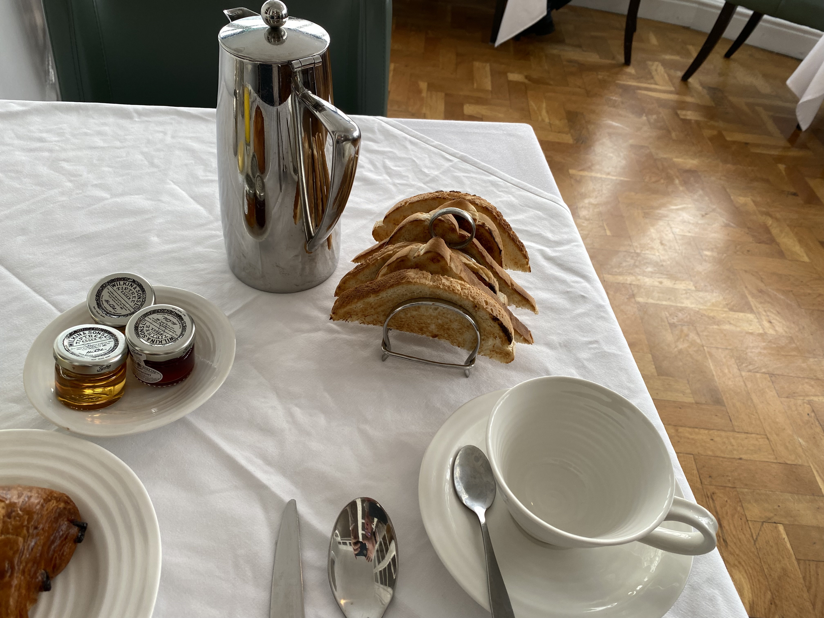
Tell me if the mini jam jar at (90,366) would slide into a 10 cm opening without touching the sides. Yes or no?
Yes
What's the minimum gripper opening that fits around the strawberry jam jar at (161,344)?
4.9 cm
At what distance from the camera does the mini jam jar at (90,366) appear?
44.0 cm
Please estimate the real-world length of the white saucer plate at (137,394), taking its longest visible dimension.
13.1 cm
